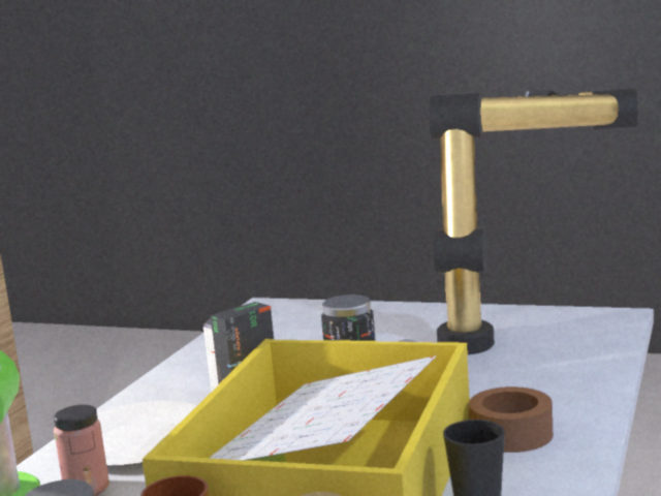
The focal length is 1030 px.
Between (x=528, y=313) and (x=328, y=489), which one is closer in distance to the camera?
(x=328, y=489)

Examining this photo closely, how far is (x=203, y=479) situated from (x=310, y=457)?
0.989 ft

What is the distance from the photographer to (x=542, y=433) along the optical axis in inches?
53.74

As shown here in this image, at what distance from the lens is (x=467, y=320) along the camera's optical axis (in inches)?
68.19

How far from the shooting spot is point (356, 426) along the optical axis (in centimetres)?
117.1

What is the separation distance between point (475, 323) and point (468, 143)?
0.999 feet

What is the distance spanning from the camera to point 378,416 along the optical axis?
1.491 m

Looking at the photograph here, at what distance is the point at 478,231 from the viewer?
1.703 meters

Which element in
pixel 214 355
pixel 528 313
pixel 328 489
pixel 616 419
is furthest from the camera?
pixel 528 313

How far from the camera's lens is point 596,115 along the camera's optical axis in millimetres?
1882

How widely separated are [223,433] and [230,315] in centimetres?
20.5

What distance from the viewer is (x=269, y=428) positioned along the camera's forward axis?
129.7 centimetres

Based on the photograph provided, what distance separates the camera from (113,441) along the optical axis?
4.906 feet

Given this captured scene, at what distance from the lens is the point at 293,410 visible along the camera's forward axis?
4.416 feet

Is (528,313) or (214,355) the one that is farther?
(528,313)

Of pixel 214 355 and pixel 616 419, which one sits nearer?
pixel 616 419

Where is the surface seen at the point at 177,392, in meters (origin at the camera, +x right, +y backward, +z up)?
(-0.250, -1.677, -0.235)

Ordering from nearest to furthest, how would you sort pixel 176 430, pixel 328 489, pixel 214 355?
pixel 328 489 < pixel 176 430 < pixel 214 355

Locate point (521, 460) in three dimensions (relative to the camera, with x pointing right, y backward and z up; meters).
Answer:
(0.248, -1.336, -0.276)

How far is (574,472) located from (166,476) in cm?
51.0

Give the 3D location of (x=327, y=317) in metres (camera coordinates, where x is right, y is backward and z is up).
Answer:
(-0.004, -1.608, -0.109)

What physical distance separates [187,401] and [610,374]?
0.664 meters

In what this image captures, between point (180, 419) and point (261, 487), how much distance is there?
0.454 metres
